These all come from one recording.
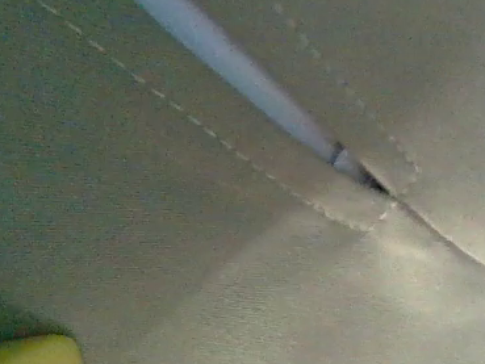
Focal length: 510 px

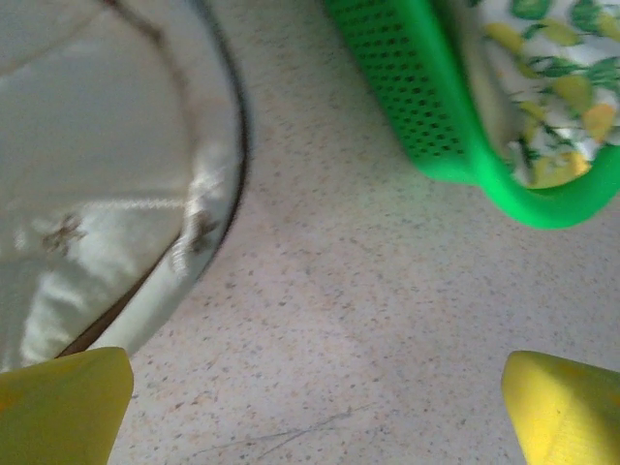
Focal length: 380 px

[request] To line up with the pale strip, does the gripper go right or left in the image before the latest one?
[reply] left
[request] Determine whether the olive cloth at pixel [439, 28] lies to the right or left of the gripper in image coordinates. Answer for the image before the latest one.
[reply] right
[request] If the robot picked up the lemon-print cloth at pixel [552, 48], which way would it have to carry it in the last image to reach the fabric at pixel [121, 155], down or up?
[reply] down
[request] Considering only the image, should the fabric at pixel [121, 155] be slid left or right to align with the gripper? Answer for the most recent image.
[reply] right
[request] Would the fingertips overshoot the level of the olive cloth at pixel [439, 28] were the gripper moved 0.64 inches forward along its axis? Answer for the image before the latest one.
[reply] no
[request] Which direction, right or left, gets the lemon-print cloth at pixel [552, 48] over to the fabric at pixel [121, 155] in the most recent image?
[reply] left
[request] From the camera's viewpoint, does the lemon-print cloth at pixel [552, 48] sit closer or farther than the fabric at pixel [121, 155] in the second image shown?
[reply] farther
